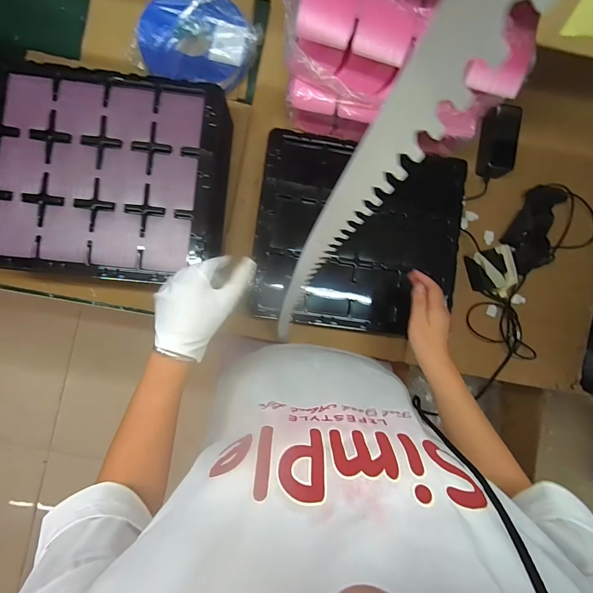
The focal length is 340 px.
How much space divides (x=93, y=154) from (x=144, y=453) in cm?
46.8

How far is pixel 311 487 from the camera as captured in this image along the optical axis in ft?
0.808

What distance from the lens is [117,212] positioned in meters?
0.548

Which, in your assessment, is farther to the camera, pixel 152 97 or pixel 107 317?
pixel 107 317

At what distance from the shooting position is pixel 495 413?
1.103 meters

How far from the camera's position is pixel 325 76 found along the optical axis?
546 millimetres

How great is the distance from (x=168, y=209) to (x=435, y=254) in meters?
0.476

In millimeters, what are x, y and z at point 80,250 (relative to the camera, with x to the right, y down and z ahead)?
(-350, -75, 540)

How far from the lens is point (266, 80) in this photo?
680 millimetres

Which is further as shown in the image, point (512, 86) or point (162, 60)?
point (162, 60)

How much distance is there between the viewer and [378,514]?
0.231m

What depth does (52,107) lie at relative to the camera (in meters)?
0.536

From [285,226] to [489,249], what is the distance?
1.329 ft

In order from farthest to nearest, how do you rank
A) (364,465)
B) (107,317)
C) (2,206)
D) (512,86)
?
(107,317) > (2,206) > (512,86) > (364,465)

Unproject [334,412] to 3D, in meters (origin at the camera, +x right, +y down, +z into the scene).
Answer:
(0.037, 0.113, 0.331)

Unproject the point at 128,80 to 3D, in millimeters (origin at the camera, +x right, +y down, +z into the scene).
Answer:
(-276, -356, 544)

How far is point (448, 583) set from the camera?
198mm

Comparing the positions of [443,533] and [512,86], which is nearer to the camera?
[443,533]

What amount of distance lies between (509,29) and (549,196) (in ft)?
1.164

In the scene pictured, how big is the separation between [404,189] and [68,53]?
73.5cm

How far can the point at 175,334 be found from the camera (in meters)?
0.420

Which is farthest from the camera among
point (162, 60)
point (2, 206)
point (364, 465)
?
point (162, 60)

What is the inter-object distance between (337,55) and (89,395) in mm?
1504
